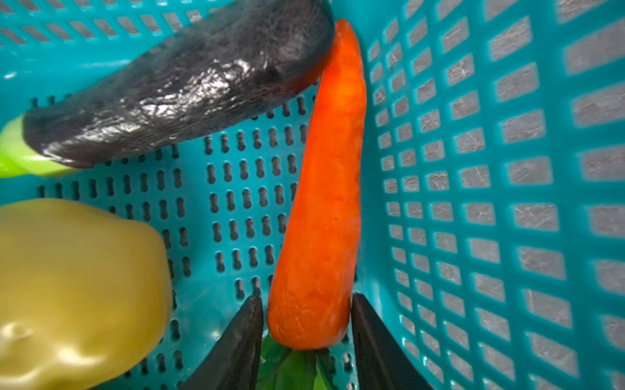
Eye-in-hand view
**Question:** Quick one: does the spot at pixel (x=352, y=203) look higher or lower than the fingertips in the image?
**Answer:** Higher

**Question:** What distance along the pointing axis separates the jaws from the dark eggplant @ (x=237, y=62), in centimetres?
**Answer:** About 3.5 centimetres

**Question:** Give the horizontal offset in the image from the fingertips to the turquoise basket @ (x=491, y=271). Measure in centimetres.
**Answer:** Right 5.7 centimetres

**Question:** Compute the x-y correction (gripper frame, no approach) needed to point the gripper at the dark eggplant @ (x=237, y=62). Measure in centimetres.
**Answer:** Left 2.5 centimetres / up 8.9 centimetres

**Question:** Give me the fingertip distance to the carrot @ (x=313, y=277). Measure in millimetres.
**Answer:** About 26 millimetres

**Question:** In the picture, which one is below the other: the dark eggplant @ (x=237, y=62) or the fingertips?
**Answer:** The fingertips

